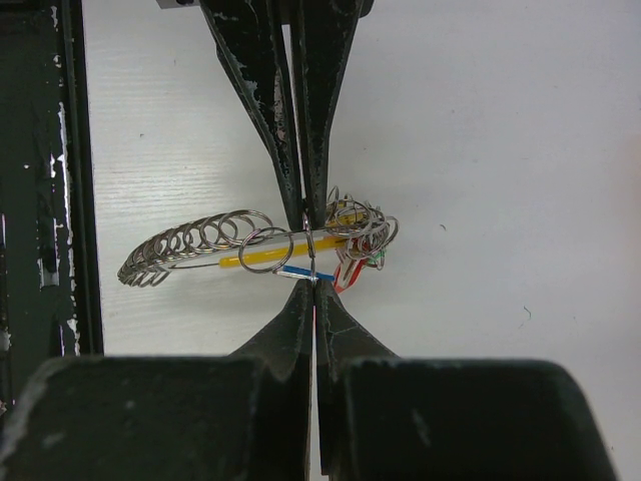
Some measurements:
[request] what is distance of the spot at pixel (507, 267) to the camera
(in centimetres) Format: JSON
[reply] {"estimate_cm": 30.2}
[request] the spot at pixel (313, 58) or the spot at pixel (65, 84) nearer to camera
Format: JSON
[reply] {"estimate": "spot at pixel (313, 58)"}
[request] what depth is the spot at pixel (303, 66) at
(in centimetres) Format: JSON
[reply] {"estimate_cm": 10.5}
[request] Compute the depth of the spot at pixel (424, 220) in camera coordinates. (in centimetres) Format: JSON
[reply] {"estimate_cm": 29.4}
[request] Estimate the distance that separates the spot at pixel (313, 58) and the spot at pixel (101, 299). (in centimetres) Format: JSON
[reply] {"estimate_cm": 22.2}
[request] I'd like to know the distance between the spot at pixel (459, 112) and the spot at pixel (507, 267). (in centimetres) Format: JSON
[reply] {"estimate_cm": 12.7}
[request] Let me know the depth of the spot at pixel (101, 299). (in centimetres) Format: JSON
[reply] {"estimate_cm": 25.3}
